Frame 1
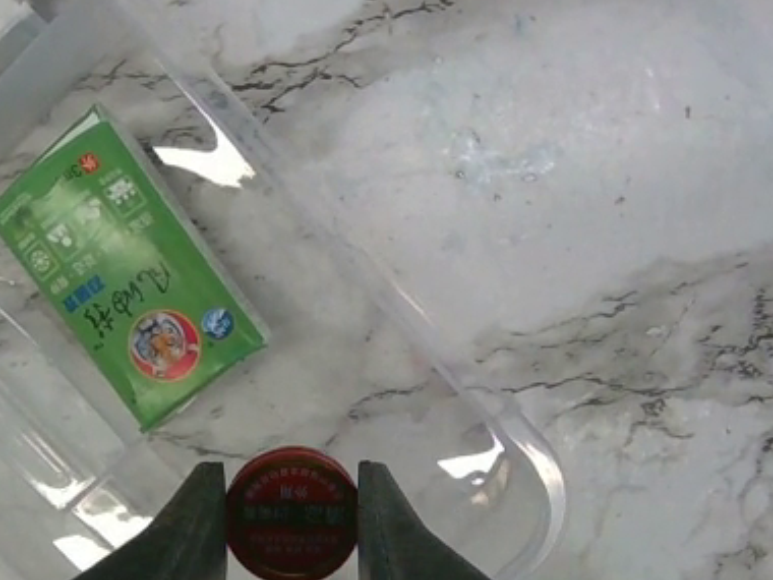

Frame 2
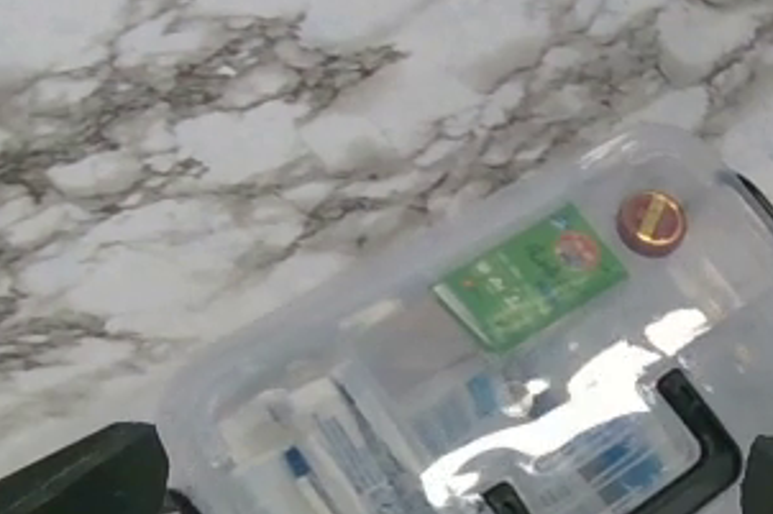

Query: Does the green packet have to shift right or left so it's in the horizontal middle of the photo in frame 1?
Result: right
